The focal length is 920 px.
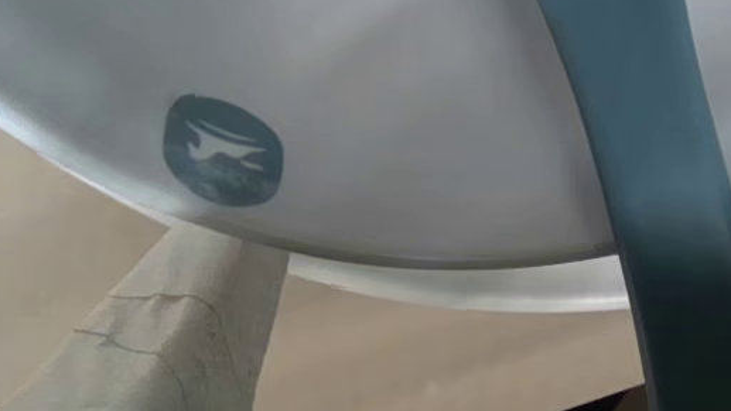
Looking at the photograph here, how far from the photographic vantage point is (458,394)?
0.833 feet

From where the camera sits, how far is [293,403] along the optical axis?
0.255 m

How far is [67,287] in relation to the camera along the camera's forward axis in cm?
26.4

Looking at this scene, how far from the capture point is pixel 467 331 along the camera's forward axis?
9.69 inches

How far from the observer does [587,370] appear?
0.815 ft

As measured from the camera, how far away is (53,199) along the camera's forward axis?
0.803 feet
